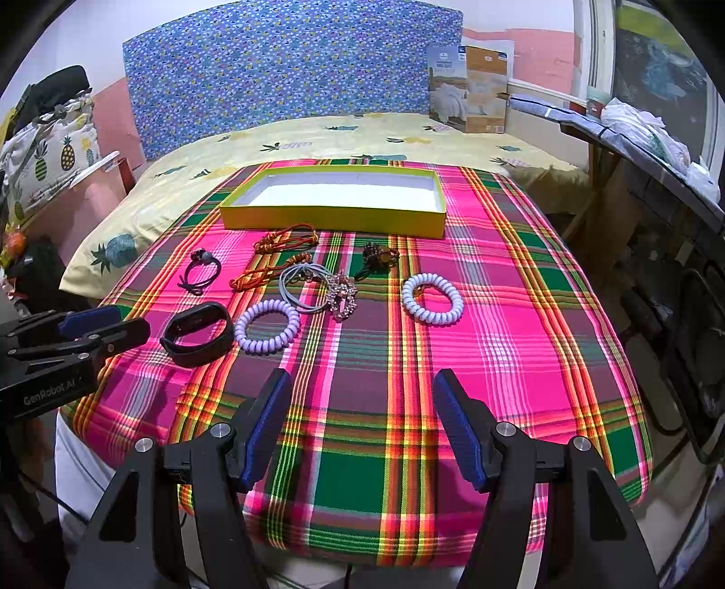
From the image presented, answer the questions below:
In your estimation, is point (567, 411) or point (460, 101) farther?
point (460, 101)

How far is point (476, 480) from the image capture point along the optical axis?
0.063 m

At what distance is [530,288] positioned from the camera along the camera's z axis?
0.810 feet

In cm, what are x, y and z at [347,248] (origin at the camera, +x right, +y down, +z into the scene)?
(-1.4, -5.8, 28.9)

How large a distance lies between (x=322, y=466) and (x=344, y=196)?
0.344 metres

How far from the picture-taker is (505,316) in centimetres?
21.9

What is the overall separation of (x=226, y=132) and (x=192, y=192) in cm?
87.8

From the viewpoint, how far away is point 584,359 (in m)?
0.181

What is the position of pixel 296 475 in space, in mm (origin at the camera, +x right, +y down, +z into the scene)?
(-36, 97, 133)

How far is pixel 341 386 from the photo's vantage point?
176mm

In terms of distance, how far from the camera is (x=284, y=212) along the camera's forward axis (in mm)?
301

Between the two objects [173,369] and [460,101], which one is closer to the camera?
[173,369]

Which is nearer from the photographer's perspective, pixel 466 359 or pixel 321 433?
pixel 321 433

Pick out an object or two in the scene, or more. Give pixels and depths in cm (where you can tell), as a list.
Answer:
- lilac coil bracelet (268, 331)
- cardboard box (471, 90): 102.5 cm
- black band (197, 333)
- yellow tray (331, 220): 30.1 cm
- white coil bracelet (432, 299)
- pineapple sheet (408, 136): 100.7 cm

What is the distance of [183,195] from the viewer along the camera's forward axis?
2.002ft

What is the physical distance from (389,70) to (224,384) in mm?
1738

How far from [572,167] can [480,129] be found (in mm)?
564

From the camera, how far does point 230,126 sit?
1162 millimetres
